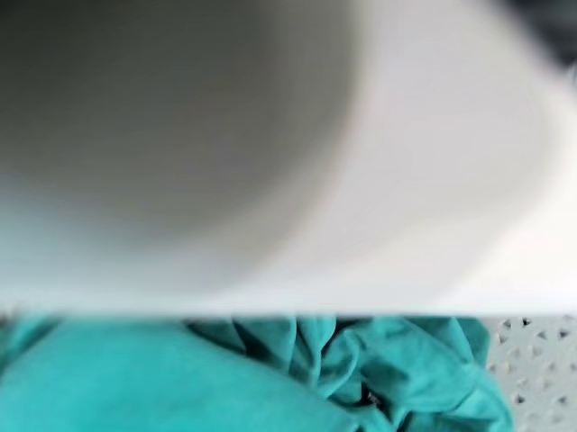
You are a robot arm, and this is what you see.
- Give the 3D distance separating the surface at [121, 223] and the surface at [207, 238].
- 0.024 m.
- In terms of distance from the camera, by what margin does the surface at [432, 279] exceed the surface at [121, 223]?
- 0.025 m.
- Report the point-to-point distance between the surface at [146, 265] and the surface at [432, 279].
- 0.098 m.
- How long would a straight line from the surface at [38, 148] to the surface at [223, 324] be?
- 0.067 m.
- How far is the surface at [38, 148] from where the picture was taken?
- 0.070 m.
- What's the depth of the surface at [314, 90] in this frame?
- 0.101 m.
- Tell me how far into the scene the surface at [146, 265] sits, measured from the camera.
- 0.085 m.
- How far off is the surface at [223, 324] from whoever took this picture?
- 0.087 m.
